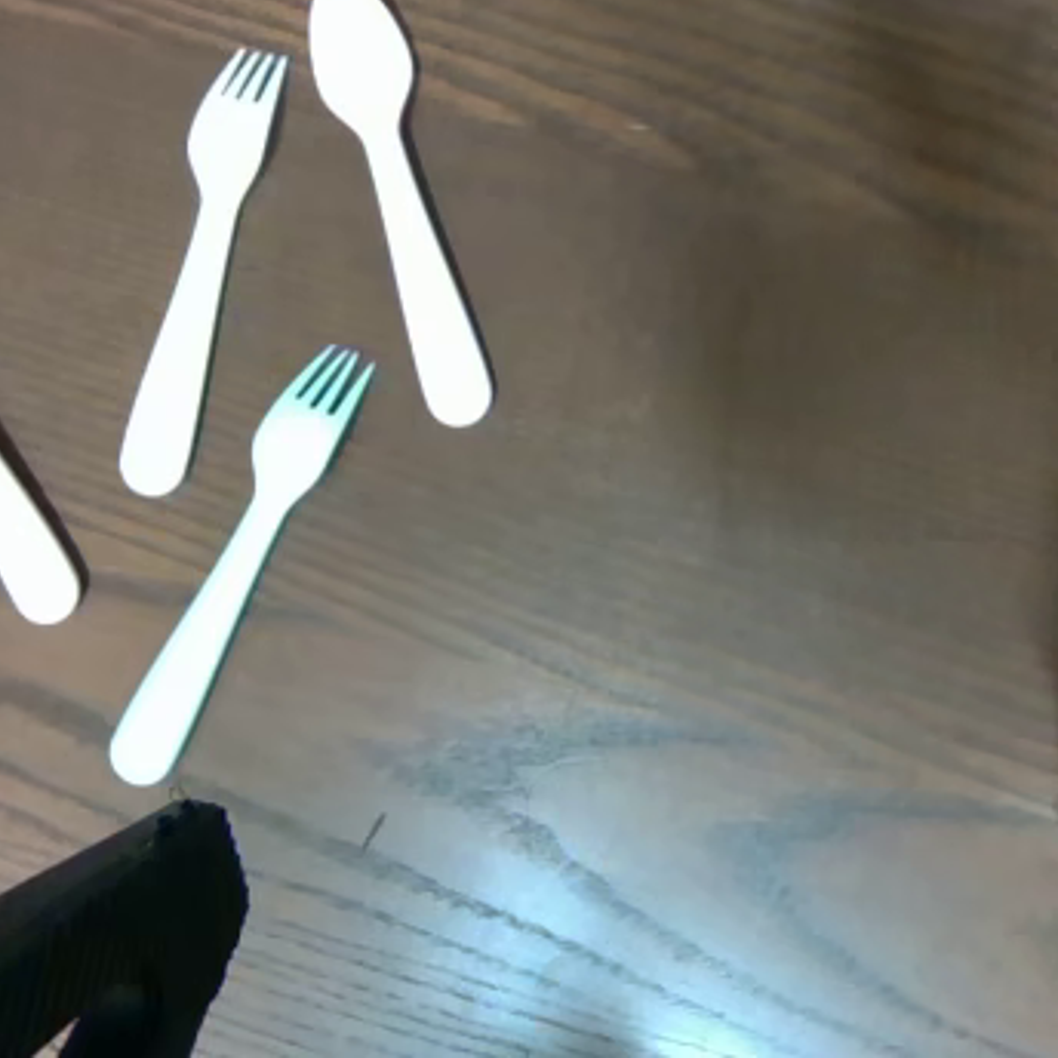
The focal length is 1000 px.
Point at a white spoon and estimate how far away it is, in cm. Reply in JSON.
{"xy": [361, 53], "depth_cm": 34.5}
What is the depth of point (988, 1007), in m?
0.315
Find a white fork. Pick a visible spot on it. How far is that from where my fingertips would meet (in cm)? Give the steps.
Where the fingertips would meet: at (654, 860), depth: about 9.5 cm
White fork: at (306, 422), depth: about 33.0 cm
Forward = object depth - fingertip depth = 33.0 - 9.5 = 23.5 cm
Right of the fingertips: about -11.8 cm
Down from the fingertips: about -6.2 cm
Total distance = sqrt(forward^2 + right^2 + down^2) = sqrt(23.5^2 + (-11.8)^2 + (-6.2)^2) = 27.0 cm
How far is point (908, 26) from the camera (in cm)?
34.3
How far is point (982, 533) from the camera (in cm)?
32.7
